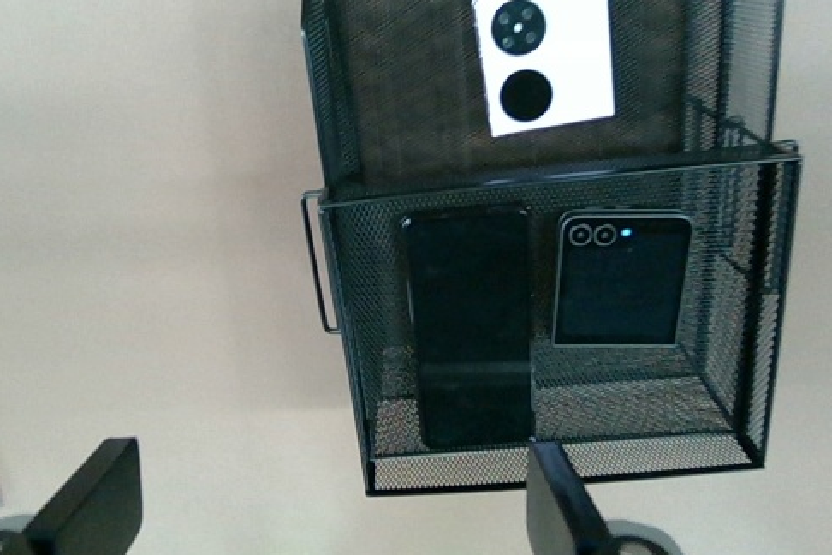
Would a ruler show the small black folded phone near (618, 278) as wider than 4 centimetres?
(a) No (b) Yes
b
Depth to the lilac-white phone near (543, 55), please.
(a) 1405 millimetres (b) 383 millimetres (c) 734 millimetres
b
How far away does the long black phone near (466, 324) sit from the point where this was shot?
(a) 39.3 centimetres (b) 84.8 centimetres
a
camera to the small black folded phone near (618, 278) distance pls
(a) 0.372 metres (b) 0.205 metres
a
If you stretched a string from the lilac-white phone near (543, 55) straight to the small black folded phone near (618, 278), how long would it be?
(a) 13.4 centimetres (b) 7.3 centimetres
a
